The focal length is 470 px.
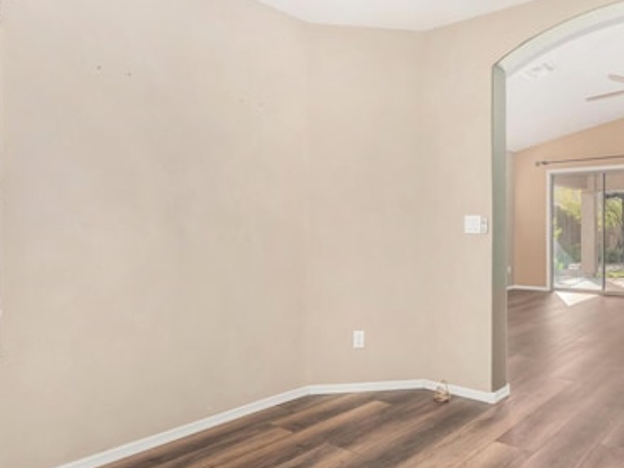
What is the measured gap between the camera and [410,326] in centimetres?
351

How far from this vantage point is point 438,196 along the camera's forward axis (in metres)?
3.41

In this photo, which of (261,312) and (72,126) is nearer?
(72,126)

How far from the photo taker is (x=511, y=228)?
8604mm

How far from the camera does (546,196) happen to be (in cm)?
815

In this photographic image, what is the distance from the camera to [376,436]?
2749 millimetres

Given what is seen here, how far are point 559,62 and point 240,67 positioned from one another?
3570 millimetres

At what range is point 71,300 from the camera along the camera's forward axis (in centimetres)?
259

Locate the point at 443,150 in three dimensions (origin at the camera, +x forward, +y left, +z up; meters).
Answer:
(3.37, -0.98, 0.62)

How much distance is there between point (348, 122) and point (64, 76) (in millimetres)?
1717

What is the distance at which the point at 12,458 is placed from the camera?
2.46 meters

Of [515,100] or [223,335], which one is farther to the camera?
[515,100]

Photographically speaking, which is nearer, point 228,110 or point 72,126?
point 72,126

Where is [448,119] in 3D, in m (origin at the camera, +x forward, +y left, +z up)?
(3.34, -1.01, 0.85)

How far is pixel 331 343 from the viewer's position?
3532 millimetres

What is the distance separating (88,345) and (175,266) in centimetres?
57

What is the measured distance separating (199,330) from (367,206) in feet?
4.57

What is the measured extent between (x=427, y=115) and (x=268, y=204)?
1.35 m

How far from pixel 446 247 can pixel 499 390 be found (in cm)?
107

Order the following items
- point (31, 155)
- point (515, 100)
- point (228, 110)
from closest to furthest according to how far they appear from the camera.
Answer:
point (31, 155), point (228, 110), point (515, 100)

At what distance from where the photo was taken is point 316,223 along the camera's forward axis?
3513 mm

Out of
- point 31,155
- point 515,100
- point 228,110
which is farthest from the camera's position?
point 515,100

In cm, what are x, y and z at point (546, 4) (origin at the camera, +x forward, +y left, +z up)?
(279, -150, 148)
